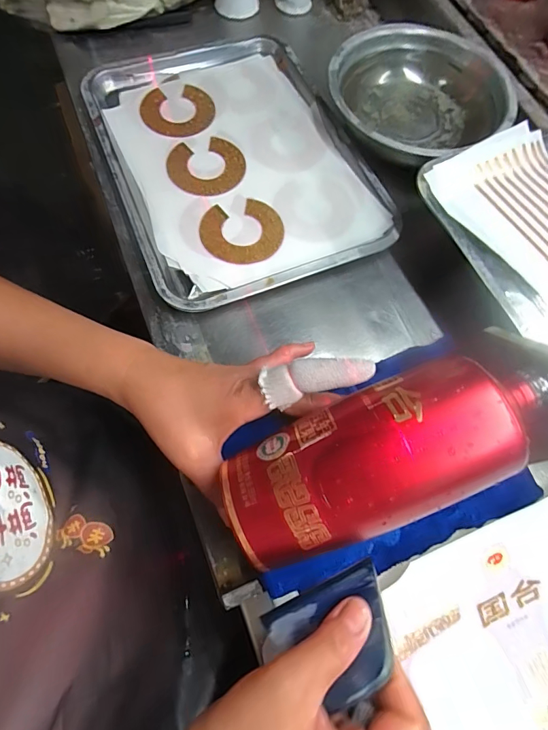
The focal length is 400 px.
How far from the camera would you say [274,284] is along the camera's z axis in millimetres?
372

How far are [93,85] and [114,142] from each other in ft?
0.32

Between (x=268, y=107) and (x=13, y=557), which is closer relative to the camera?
(x=13, y=557)

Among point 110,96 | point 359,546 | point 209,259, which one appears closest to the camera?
point 359,546

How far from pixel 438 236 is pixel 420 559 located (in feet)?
1.03

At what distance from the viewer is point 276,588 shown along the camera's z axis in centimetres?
26.1

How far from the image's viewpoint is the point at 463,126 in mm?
463

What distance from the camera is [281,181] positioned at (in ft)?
1.42

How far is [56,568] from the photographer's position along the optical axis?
0.24 meters

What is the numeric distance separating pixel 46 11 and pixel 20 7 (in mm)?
40

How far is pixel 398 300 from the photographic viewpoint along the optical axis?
1.302ft

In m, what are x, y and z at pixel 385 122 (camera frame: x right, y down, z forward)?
(0.131, -0.283, 0.463)

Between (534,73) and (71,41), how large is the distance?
0.58 metres

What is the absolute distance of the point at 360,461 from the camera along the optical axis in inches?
8.47

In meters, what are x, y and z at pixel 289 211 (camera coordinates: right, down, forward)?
(0.017, -0.163, 0.418)

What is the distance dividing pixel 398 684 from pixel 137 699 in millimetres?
172

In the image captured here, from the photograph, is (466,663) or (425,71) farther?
(425,71)

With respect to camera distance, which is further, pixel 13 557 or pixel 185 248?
pixel 185 248

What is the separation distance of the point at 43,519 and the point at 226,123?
1.440 feet

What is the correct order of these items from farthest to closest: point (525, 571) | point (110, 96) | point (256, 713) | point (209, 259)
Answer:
point (110, 96) → point (209, 259) → point (525, 571) → point (256, 713)

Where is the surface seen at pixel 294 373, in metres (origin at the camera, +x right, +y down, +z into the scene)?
(0.013, 0.005, 0.246)

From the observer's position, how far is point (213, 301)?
1.175 ft

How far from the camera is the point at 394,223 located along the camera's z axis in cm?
40.2
